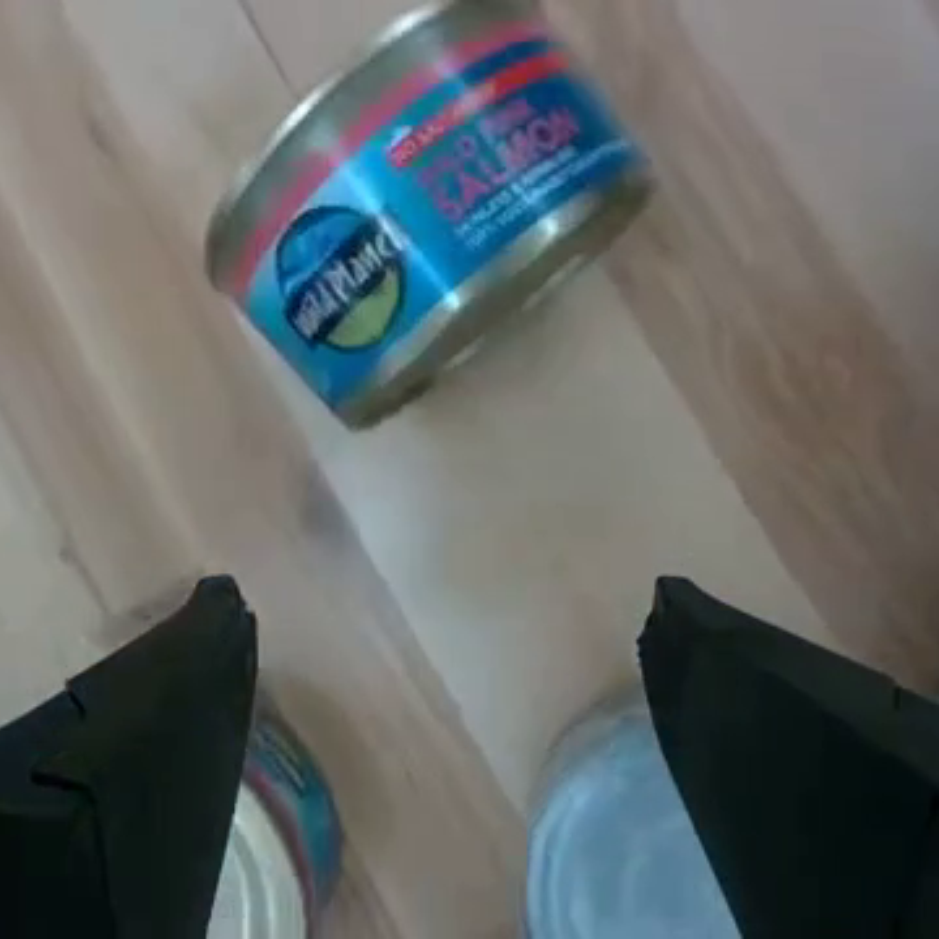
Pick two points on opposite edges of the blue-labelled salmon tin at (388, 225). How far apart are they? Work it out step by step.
True span ~ 7.4 cm
Endpoints: (259, 331), (581, 69)
Span in pixels = sqrt((581 - 259)**2 + (331 - 69)**2) = 415 px
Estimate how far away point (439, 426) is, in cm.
21.9
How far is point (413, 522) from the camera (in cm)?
22.0
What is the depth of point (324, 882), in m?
0.209
